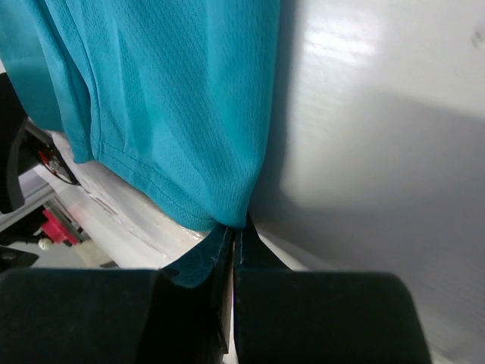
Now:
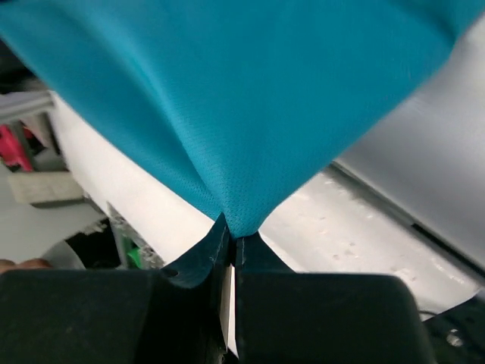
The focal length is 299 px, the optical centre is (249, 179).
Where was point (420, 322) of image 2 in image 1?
on the gripper
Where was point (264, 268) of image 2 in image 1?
on the gripper
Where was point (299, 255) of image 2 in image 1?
hidden
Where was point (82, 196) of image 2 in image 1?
hidden
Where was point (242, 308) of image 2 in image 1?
on the gripper
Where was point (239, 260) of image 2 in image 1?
on the gripper
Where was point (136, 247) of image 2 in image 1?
hidden
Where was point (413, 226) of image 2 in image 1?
hidden
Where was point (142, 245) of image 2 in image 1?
hidden
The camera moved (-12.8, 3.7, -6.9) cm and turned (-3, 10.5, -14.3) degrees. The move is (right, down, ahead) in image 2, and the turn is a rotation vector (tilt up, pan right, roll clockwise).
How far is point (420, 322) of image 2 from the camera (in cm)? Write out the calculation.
Same point in image 1: it moves with the camera, so can't triangulate
Depth by eye ≈ 3.1 cm
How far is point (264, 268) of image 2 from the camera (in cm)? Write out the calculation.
Same point in image 1: it moves with the camera, so can't triangulate
Depth by eye ≈ 7.8 cm
